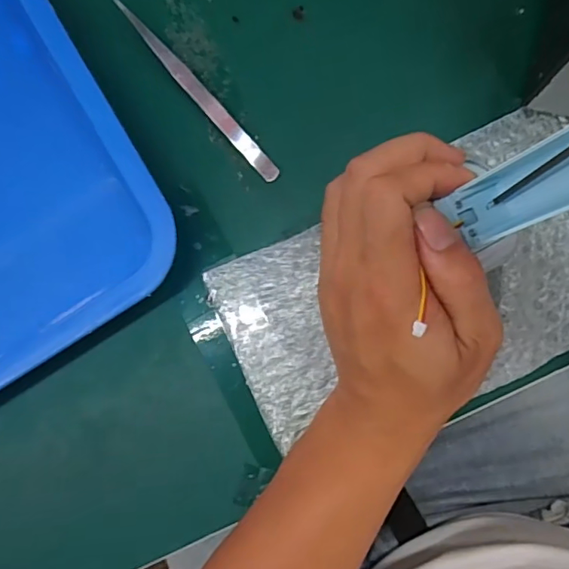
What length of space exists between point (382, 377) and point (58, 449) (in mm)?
208

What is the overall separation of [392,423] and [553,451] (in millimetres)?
243

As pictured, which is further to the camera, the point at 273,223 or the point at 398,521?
the point at 398,521

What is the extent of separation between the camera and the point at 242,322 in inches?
11.97

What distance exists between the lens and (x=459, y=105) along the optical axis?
289 mm

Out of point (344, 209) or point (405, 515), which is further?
point (405, 515)

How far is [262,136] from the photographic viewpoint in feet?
0.993

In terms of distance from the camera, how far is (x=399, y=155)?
0.726 ft

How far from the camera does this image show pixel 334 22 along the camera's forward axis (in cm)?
30.1

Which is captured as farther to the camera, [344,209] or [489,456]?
[489,456]

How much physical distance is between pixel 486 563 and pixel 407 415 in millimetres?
155

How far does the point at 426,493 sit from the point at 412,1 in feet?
1.162

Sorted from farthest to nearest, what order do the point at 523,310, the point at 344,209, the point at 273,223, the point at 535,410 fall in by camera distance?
1. the point at 535,410
2. the point at 273,223
3. the point at 523,310
4. the point at 344,209

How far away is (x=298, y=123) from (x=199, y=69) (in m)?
0.068

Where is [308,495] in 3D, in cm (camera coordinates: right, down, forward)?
(1.2, 10.1, 25.5)

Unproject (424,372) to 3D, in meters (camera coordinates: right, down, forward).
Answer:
(0.057, 0.036, 0.216)

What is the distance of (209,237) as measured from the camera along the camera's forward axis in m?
0.310

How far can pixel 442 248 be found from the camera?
0.206 m

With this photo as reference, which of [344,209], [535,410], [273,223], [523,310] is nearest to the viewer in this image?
[344,209]

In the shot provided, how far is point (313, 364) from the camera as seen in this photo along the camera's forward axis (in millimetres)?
297

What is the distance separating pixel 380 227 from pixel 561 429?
1.007 feet

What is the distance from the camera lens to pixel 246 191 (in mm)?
306

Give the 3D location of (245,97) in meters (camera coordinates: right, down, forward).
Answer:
(-0.023, -0.107, 0.305)
